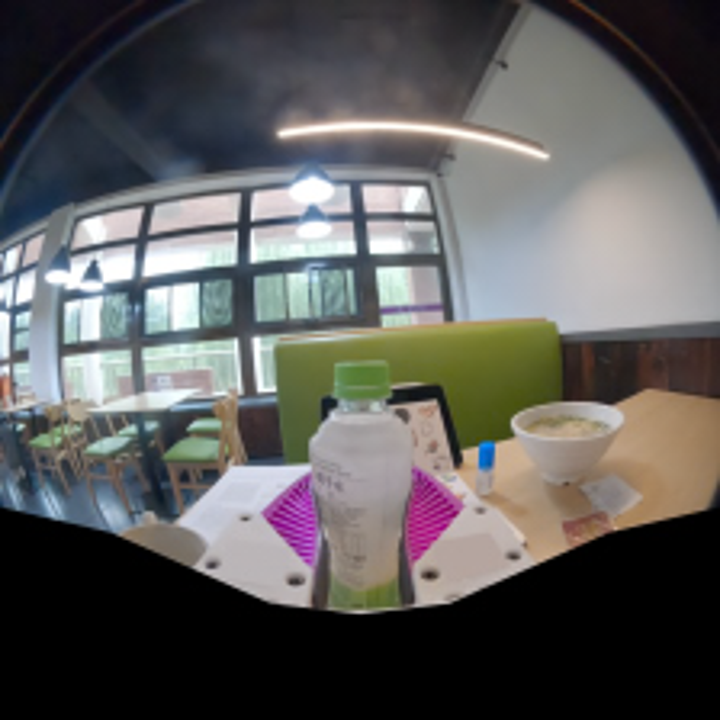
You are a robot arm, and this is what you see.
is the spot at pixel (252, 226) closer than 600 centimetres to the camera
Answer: yes
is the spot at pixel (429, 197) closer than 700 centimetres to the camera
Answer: yes
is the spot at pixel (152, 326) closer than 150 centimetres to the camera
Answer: no
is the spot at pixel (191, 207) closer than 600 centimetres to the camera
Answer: yes
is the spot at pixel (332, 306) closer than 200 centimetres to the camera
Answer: no
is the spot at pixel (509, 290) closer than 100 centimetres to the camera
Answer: no
